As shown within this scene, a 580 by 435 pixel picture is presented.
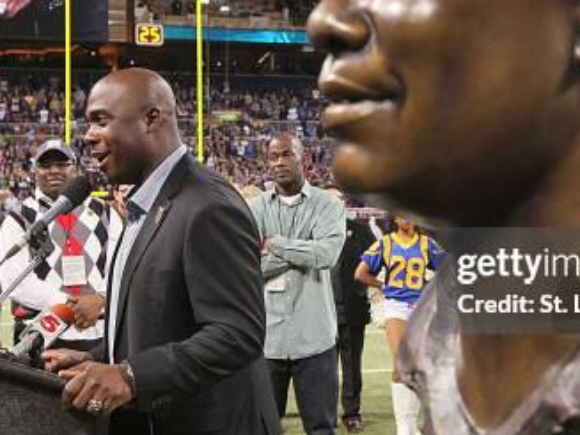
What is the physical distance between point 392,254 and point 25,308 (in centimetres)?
188

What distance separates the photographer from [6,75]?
2917cm

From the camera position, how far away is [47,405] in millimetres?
2533

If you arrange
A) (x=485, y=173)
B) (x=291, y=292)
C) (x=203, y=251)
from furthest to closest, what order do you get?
(x=291, y=292) > (x=203, y=251) > (x=485, y=173)

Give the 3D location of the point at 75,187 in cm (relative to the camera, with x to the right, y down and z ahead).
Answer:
(-53, -8, 318)

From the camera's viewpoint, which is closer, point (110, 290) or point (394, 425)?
point (110, 290)

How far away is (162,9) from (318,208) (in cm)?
2539

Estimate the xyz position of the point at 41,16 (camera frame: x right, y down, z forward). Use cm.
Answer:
(-519, -419, 2660)

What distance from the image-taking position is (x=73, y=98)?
1156 inches

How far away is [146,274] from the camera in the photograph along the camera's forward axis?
279 cm

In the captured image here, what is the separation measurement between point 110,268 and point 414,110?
206cm

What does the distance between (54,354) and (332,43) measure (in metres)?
1.57

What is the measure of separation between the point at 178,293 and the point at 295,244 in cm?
274

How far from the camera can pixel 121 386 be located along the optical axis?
2.49 metres

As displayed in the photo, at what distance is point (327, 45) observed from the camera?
1030 millimetres

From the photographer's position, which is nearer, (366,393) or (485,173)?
(485,173)

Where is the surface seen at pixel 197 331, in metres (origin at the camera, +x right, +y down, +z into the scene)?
(-0.20, 0.25, 2.78)

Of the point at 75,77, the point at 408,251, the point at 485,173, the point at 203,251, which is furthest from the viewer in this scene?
the point at 75,77

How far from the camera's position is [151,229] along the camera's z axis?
111 inches

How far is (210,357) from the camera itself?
2648mm

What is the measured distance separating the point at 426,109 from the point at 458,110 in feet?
0.08

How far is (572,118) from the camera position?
3.29 ft

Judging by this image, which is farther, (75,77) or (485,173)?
(75,77)
